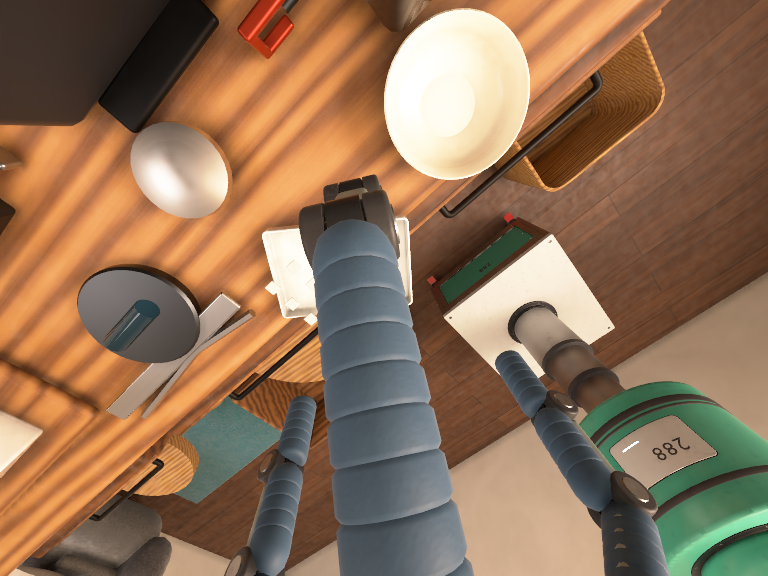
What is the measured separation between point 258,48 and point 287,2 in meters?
0.055

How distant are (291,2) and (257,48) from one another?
5.9 cm

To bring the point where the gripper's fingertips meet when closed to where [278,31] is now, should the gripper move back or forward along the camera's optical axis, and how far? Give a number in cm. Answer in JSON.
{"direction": "forward", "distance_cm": 20.6}

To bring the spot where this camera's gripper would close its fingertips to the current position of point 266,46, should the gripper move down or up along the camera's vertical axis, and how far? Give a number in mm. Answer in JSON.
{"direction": "up", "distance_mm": 306}

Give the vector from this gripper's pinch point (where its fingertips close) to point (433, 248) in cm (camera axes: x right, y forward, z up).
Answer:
(21.9, 125.0, 20.3)

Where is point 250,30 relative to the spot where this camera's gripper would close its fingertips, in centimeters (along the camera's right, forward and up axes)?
(-14.0, 14.6, 28.6)

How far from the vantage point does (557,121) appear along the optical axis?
1.999ft

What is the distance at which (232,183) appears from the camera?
0.459 metres

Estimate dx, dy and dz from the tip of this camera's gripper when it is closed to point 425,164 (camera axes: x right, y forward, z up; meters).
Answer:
(0.052, 0.259, 0.194)

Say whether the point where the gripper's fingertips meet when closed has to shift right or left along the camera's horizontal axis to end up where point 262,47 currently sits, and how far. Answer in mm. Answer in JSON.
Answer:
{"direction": "left", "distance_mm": 142}

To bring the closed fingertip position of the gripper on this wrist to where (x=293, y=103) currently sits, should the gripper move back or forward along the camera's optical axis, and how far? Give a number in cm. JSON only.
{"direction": "forward", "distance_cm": 24.8}

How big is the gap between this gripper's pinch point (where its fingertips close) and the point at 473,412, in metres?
1.931

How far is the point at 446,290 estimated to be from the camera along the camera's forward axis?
1337mm

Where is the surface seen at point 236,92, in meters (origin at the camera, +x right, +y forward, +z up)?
(-0.192, 0.412, 0.255)

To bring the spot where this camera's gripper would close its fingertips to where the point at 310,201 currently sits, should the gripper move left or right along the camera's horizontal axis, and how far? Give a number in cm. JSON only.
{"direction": "left", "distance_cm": 11.6}

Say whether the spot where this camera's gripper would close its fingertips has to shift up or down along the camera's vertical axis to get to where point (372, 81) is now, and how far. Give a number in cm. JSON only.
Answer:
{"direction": "up", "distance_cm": 29.7}

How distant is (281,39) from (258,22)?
75 mm

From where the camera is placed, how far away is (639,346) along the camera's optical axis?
1758mm

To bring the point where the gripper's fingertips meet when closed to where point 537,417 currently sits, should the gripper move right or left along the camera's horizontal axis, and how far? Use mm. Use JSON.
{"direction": "right", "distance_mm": 66}

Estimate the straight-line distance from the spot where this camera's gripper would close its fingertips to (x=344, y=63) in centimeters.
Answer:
39.4
